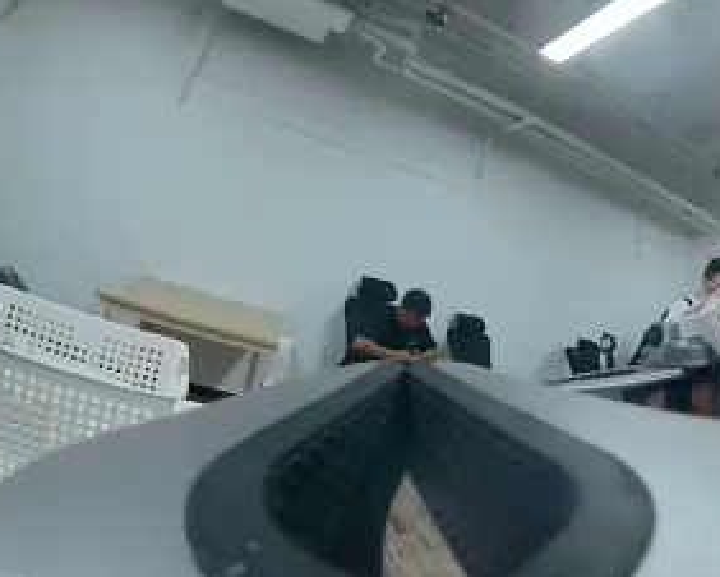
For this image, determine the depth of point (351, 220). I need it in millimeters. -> 3049
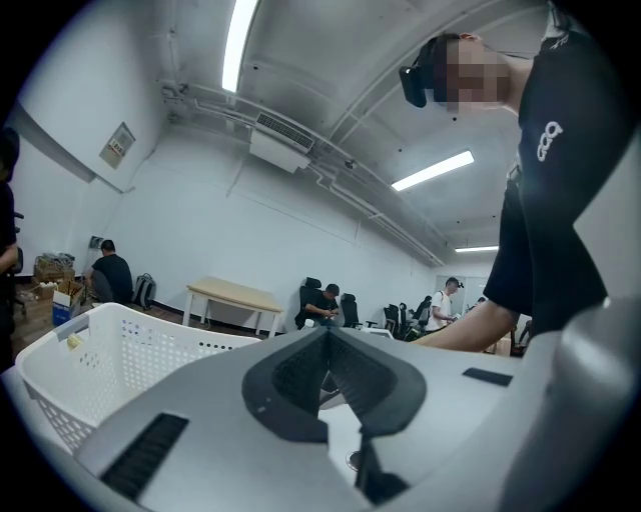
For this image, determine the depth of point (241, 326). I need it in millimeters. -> 2180
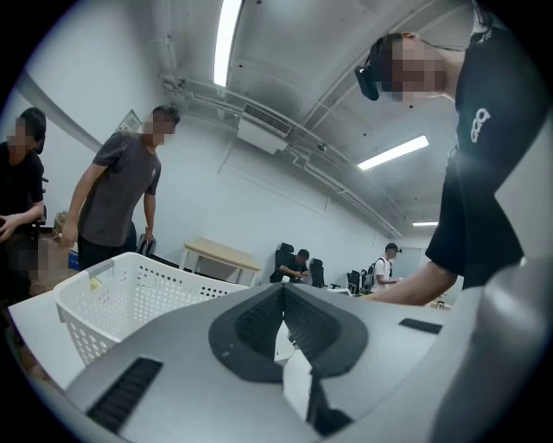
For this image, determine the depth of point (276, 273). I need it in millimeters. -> 2287
